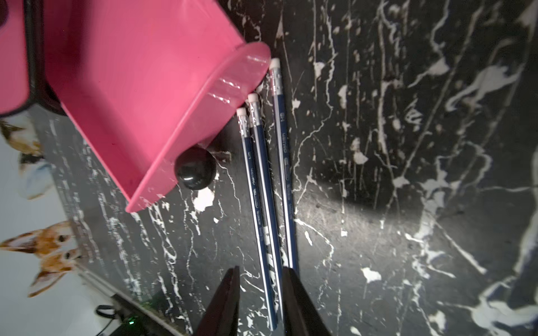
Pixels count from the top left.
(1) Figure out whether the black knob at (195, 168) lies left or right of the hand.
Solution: left
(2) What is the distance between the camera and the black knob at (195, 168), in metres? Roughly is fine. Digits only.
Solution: 0.13
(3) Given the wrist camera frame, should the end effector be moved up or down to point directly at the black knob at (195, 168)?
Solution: up
